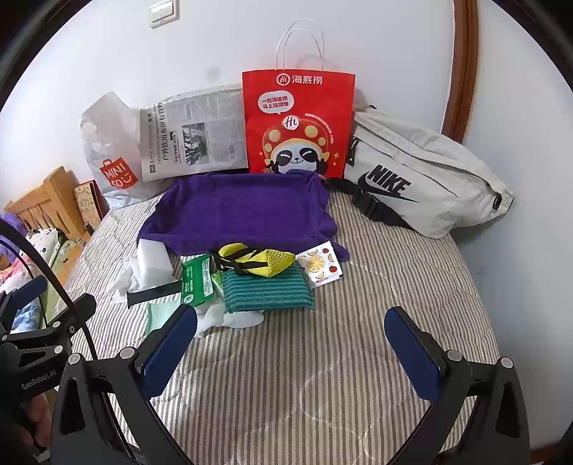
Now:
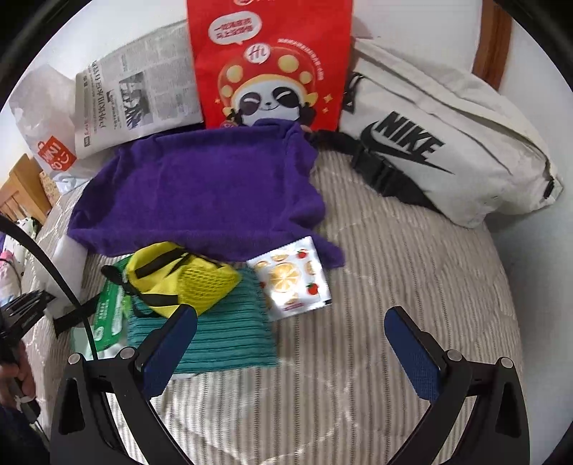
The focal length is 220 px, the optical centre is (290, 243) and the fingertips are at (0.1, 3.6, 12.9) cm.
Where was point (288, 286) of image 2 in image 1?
[318, 268]
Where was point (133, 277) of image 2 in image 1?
[225, 260]
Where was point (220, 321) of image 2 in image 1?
[283, 281]
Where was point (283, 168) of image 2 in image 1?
[308, 203]
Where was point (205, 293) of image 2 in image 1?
[279, 262]
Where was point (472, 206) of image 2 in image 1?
[434, 222]
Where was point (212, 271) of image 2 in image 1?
[283, 252]
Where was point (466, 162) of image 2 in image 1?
[426, 193]
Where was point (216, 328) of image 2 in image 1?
[282, 284]
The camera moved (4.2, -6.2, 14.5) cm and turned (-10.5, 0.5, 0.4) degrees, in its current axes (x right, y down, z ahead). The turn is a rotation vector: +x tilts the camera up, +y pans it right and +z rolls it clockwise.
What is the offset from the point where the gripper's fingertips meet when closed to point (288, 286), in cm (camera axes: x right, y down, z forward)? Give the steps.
In image 1: (318, 268)
Lens distortion: small
With the camera's turn undone = (318, 268) rotated by (10.5, -0.5, -0.4) degrees = (316, 227)
Shift in y = 227 − 286 = -59 px
Pixels from centre = 227 − 243 = -16 px
Depth = (focal length × move down − pixels from centre × move ahead) ÷ shift = (220 × (-6.2) − (-16) × 14.5) ÷ (-59) = (-1364 − (-232)) ÷ (-59) = -1132 ÷ (-59) = 19.2 cm
Right of the camera = (x − centre x) × depth ÷ focal length = (288 − 290) × 19.2 ÷ 220 = -0.2 cm
Down from the camera = (y − centre y) × depth ÷ focal length = (286 − 243) × 19.2 ÷ 220 = 3.8 cm
From the fingertips = (right, down, depth) − fingertips = (-0.2, 3.8, 19.2) − (0.1, 3.6, 12.9) = (-0.3, 0.2, 6.3) cm
Is that point where the fingertips would close? no
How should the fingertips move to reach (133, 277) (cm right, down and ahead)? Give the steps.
In image 1: (225, 260)
Lens distortion: too large to triangulate
Depth by eye ≈ 15.5 cm
Right of the camera ≈ -13.8 cm
Down from the camera ≈ 3.0 cm
From the fingertips = (right, down, depth) − fingertips = (-13.8, 3.0, 15.5) − (0.1, 3.6, 12.9) = (-13.9, -0.6, 2.6) cm
Is that point where the fingertips would close? no
